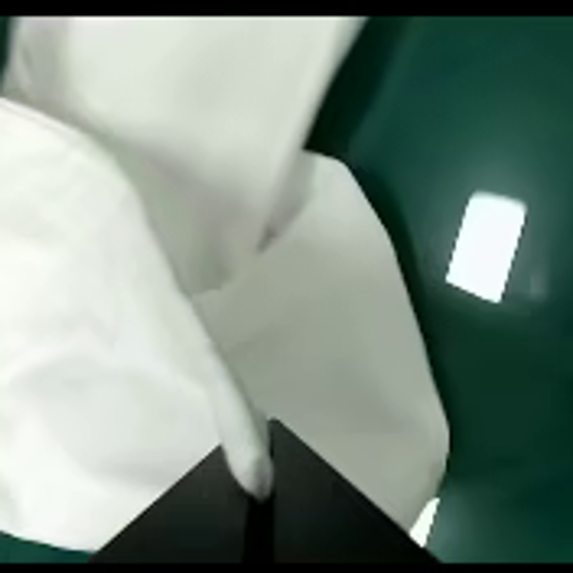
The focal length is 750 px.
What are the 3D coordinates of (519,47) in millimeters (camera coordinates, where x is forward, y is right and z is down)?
(239, 70, -72)

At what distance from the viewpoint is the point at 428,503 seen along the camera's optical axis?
0.237 metres

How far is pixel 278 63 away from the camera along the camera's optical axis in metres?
0.268

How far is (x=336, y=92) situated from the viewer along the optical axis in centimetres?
27.2

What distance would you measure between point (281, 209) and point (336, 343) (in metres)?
0.054

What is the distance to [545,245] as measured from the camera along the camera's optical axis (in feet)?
0.769

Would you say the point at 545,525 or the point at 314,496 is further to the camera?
the point at 545,525

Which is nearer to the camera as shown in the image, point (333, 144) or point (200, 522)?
point (200, 522)

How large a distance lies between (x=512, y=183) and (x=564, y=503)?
0.324ft

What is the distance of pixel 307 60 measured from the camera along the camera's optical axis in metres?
0.262

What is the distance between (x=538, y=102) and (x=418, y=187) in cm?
4.3

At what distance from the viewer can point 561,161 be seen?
0.762 feet

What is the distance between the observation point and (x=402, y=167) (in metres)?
0.259

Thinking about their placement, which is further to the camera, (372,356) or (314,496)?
(372,356)

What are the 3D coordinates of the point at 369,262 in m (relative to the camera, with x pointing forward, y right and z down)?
(0.258, 0.028, -0.008)

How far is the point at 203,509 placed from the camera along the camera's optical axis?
0.385ft

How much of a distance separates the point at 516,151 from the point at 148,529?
176 millimetres

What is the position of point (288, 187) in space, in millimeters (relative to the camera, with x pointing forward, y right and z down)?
(271, 0, -36)

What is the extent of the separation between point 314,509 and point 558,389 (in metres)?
0.136

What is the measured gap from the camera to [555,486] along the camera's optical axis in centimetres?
23.3
